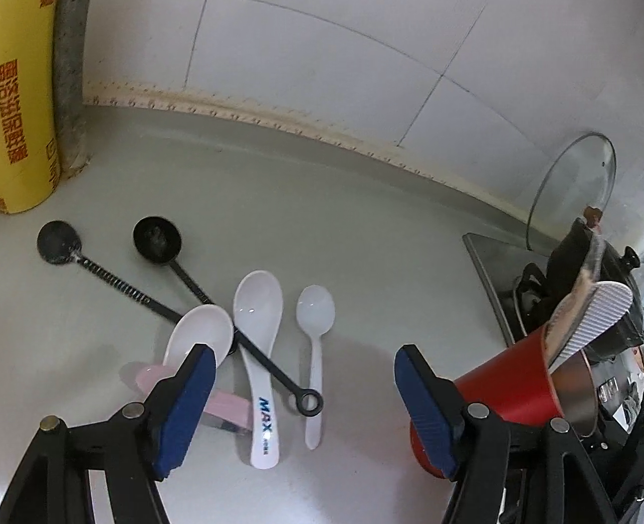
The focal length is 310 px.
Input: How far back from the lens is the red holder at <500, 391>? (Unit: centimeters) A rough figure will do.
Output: 16
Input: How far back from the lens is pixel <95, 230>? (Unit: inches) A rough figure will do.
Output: 9
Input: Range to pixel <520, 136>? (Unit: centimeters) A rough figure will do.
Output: 40
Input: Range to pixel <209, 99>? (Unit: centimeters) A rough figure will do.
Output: 32
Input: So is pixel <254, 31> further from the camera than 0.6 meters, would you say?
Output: nope
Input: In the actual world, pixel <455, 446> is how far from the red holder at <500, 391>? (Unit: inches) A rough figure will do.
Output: 5
